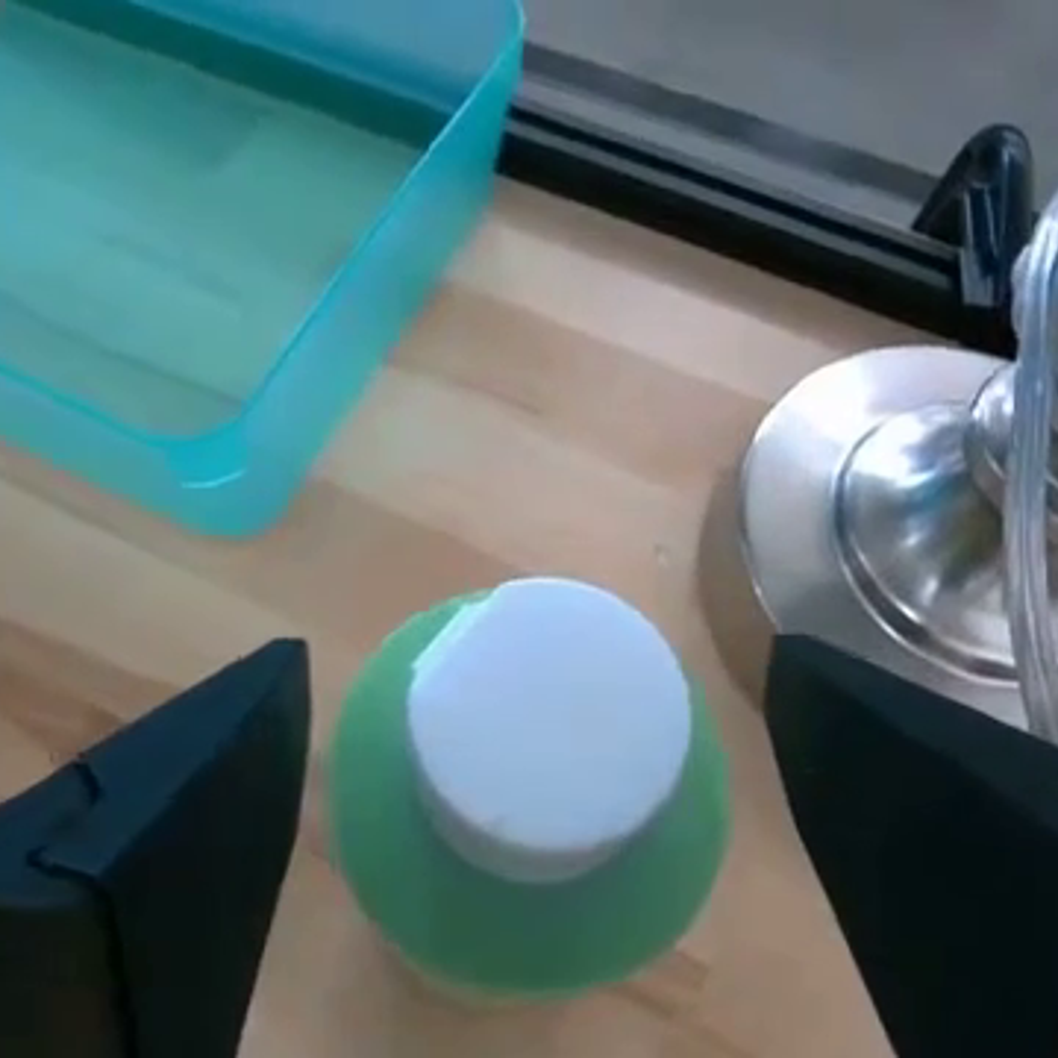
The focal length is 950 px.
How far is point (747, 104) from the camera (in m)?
1.634
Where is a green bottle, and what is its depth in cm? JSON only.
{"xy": [530, 774], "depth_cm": 8.9}
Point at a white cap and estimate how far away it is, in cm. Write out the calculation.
Position in the image: (551, 692)
Endpoints: (444, 628), (644, 827)
Span in the image = √((644 − 444)² + (827 − 628)²) = 282 px
Actual span ≈ 2.7 cm
Distance = focal length × actual span / span in the image = 950 × 2.7 / 282 = 9.1 cm
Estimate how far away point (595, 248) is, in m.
0.332
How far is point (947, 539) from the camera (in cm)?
22.5
